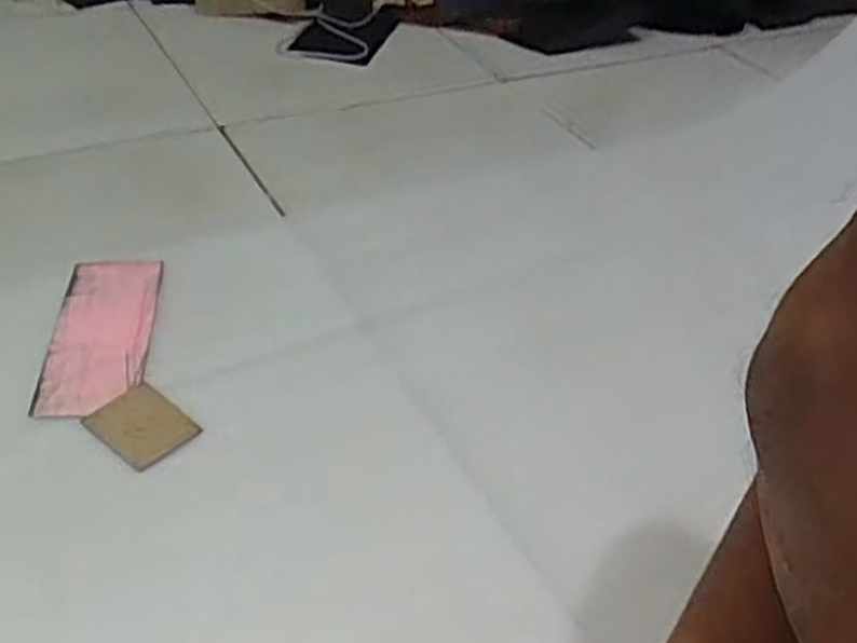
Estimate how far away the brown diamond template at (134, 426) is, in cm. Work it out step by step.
Edge pixels: (81, 420), (201, 431)
Actual size ≈ 8.8 cm
Size in the image = √((201 − 81)² + (431 − 420)²) = 121 px
Focal length ≈ 860 px
Distance from the camera = focal length × actual size / size in the image = 860 × 8.8 / 121 = 62.5 cm
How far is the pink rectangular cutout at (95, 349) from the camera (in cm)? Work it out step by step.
Edge pixels: (122, 261), (79, 417)
Actual size ≈ 13.2 cm
Size in the image = √((122 − 79)² + (417 − 261)²) = 162 px
Distance from the camera = focal length × actual size / size in the image = 860 × 13.2 / 162 = 70.1 cm
